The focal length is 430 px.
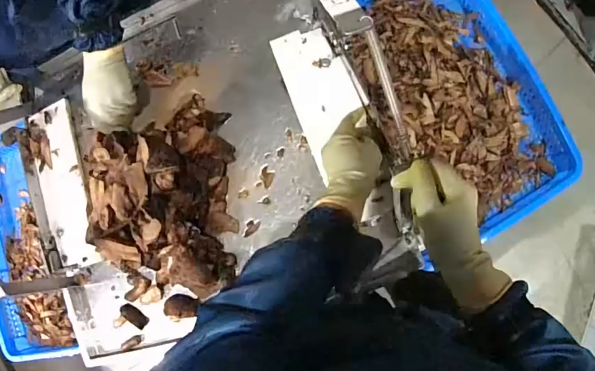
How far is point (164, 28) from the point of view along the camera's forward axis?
726 millimetres

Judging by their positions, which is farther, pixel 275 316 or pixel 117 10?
pixel 117 10

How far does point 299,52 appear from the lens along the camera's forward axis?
673 millimetres

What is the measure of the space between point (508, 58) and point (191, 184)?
72.7 cm

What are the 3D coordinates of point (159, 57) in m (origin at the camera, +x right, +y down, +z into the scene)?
(-0.250, -0.232, 0.725)

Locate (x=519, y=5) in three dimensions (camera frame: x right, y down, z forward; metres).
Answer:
(0.883, -0.654, 1.381)

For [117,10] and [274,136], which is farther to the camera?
[274,136]

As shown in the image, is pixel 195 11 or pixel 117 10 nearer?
pixel 117 10

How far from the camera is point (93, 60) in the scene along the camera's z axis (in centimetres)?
58.5

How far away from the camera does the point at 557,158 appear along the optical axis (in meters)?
0.83

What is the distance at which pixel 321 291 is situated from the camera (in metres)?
0.41

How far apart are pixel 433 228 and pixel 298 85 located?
34.4cm

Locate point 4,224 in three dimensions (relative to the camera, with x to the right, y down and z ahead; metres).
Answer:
(-0.841, 0.138, 1.029)

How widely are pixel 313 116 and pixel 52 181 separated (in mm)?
504

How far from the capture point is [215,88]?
70.7 cm

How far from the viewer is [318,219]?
49.1 cm

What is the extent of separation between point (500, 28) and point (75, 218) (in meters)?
0.96

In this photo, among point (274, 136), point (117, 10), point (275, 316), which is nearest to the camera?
point (275, 316)

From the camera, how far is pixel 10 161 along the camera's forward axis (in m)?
1.09

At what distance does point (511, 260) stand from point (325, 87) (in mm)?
1205

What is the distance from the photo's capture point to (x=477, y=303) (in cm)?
39.8

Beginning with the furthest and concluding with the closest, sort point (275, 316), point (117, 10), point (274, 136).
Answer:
point (274, 136) > point (117, 10) > point (275, 316)

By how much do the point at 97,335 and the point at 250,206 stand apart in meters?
0.37
